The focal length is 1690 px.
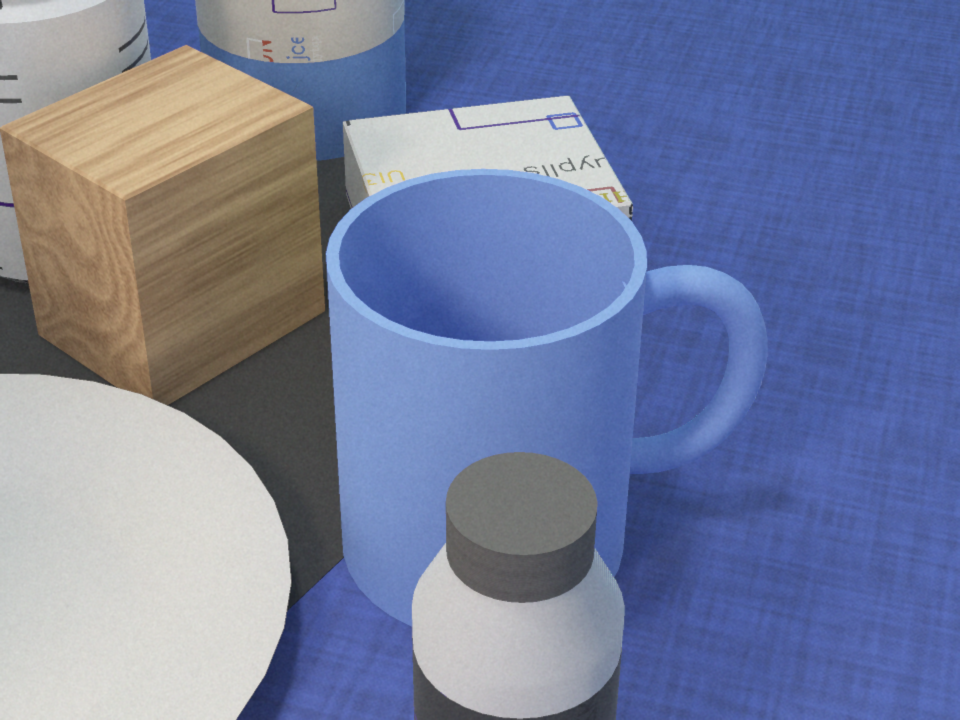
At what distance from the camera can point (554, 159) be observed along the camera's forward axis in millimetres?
561

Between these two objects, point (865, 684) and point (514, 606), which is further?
point (865, 684)

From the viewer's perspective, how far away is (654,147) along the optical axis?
62.9 centimetres

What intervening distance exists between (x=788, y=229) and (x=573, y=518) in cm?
28.1

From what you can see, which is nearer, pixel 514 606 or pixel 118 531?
pixel 514 606

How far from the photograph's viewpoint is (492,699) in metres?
0.338

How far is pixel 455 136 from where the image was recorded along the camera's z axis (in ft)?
1.878

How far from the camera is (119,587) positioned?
1.446ft

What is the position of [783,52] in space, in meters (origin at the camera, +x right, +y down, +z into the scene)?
(0.124, -0.125, 0.690)

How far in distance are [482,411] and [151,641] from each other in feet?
0.354

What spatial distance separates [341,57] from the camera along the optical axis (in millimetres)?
597

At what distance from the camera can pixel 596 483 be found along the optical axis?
1.362 ft

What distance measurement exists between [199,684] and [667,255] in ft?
0.793

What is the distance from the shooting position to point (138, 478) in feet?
1.524

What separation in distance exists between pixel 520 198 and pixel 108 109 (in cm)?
13.6

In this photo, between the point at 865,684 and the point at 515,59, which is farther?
the point at 515,59

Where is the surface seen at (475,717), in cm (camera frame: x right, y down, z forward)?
(-0.1, 7.2, 34.3)
